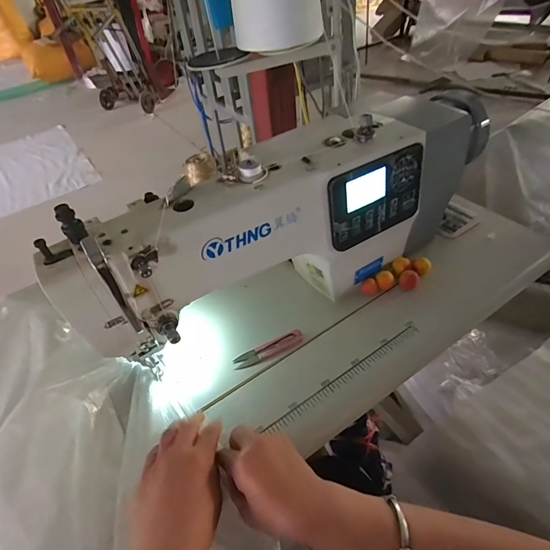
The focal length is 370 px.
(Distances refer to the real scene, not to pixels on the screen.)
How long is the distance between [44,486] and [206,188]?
356 millimetres

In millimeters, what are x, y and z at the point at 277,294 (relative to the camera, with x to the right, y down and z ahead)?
(4, 31, 573)

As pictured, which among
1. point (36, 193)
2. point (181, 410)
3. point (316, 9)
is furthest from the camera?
point (36, 193)

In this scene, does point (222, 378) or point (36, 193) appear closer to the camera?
point (222, 378)

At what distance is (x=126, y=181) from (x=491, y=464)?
2.268 m

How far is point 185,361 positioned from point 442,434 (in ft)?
1.636

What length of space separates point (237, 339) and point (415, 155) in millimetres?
341

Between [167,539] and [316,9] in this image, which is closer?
[167,539]

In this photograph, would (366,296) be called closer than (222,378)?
No

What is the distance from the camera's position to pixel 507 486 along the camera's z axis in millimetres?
601

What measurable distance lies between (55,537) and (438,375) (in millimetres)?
926

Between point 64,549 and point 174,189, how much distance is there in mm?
362

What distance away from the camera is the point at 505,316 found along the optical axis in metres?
1.023

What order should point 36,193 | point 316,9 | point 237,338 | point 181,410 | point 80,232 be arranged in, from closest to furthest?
1. point 80,232
2. point 181,410
3. point 237,338
4. point 316,9
5. point 36,193

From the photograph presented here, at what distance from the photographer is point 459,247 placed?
0.614m

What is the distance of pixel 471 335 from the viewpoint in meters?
0.954

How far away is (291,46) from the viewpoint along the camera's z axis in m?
0.674

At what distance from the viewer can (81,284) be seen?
0.334 metres

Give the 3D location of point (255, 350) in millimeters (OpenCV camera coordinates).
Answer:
(-27, 104, 506)

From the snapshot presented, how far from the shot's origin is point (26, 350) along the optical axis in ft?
1.708

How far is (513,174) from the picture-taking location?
147.0cm

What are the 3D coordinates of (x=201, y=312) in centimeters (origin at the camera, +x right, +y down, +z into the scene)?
(-11.3, 5.7, 56.3)

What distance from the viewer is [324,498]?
0.327 meters
